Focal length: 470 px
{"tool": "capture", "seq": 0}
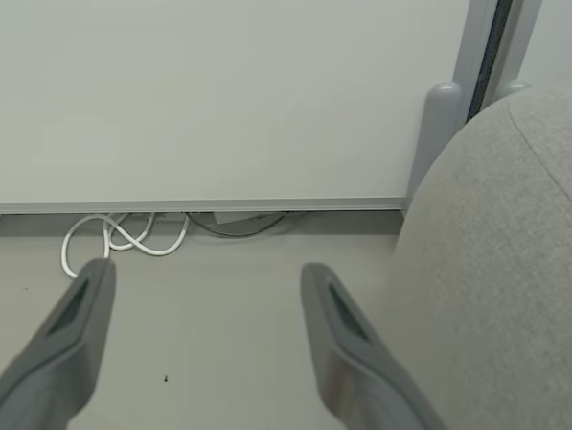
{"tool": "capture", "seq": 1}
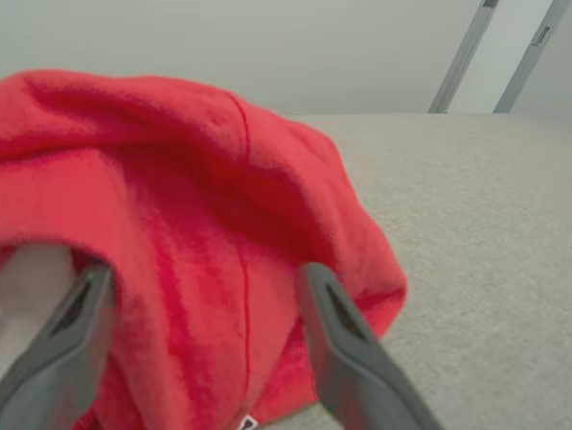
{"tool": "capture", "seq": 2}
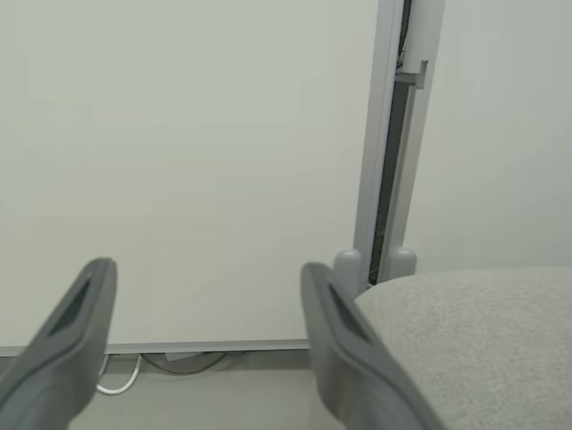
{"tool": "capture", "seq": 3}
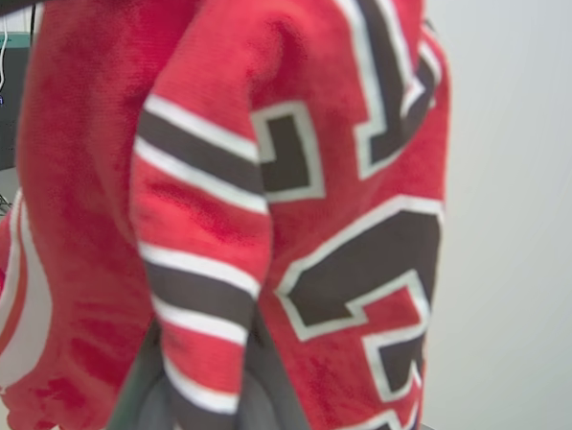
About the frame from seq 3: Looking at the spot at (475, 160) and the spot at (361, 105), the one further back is the spot at (475, 160).
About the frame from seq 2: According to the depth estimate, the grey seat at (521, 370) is 30.7 cm from the camera.
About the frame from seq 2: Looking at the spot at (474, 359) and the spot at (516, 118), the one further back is the spot at (516, 118).
